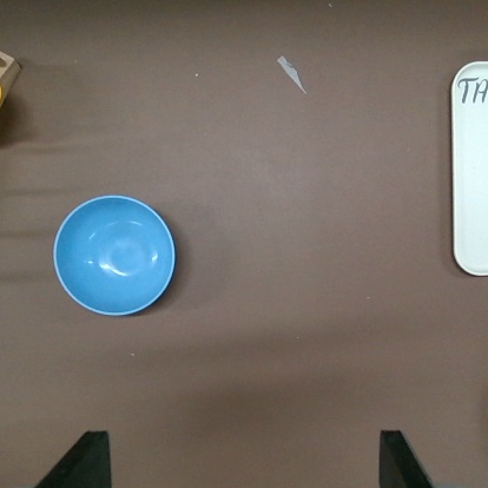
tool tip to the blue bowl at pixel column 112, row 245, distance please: The fingertips are 43.1 centimeters from the blue bowl.
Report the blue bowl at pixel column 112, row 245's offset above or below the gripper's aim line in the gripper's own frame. It's 5.5 centimeters up in the gripper's frame.
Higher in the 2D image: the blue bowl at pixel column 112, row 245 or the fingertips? The blue bowl at pixel column 112, row 245 is higher in the 2D image.
